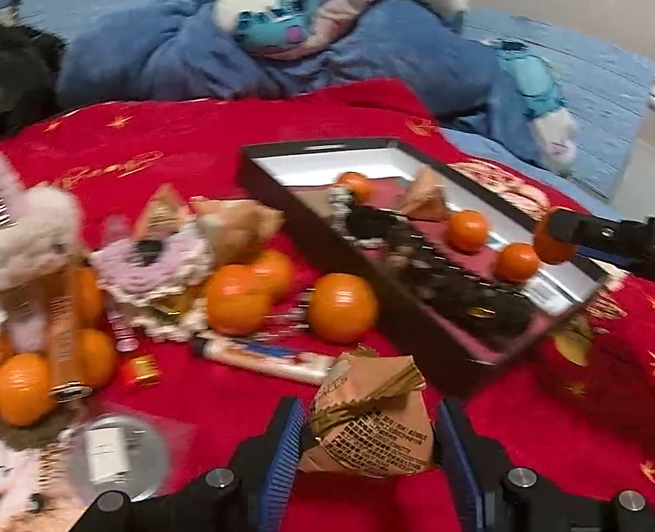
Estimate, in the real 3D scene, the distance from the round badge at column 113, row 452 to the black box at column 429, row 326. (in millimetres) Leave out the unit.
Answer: 172
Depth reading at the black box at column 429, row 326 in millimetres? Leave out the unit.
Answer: 194
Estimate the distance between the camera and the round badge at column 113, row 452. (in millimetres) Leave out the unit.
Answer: 140
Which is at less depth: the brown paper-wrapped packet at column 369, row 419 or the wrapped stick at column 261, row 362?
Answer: brown paper-wrapped packet
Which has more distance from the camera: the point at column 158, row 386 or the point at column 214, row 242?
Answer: point at column 214, row 242
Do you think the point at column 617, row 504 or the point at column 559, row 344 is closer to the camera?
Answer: point at column 617, row 504
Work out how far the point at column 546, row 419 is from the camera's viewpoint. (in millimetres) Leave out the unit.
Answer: 187
